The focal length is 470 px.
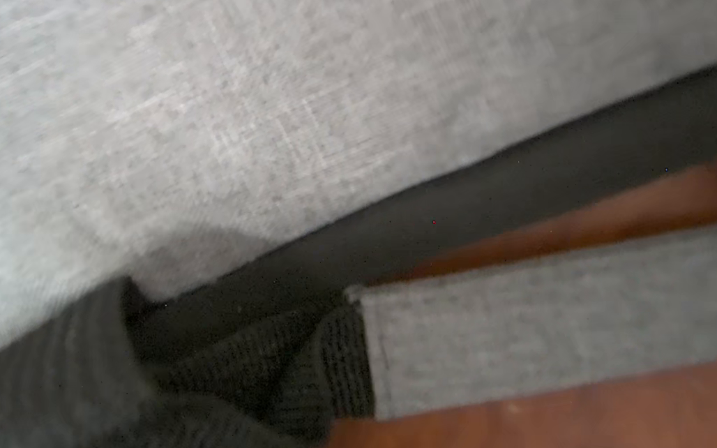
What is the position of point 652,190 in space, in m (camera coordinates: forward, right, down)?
(0.089, 0.047, -0.006)

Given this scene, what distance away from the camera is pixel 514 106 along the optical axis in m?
0.076

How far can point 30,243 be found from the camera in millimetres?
73

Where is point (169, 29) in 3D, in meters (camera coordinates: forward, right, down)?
(0.068, -0.030, -0.029)

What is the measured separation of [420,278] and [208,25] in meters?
0.054

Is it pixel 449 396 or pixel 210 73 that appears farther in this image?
pixel 449 396

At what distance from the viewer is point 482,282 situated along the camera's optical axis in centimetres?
8.6

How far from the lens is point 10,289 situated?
0.074 m

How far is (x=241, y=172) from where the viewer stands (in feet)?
0.243

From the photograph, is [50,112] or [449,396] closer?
[50,112]

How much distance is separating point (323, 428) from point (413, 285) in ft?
0.088

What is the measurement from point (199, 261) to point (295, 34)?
39mm

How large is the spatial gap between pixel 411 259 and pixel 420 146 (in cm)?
1.8

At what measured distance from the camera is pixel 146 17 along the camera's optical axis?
67 mm

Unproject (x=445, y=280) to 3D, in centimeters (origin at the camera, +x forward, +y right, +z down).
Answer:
(8.6, 1.4, 0.8)

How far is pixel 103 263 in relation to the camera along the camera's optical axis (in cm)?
7.5

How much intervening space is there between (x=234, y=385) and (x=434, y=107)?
0.176 feet

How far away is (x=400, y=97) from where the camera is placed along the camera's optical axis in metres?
0.074

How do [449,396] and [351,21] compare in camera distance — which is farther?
[449,396]

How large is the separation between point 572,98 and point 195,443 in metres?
0.072

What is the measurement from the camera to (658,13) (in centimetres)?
7.5
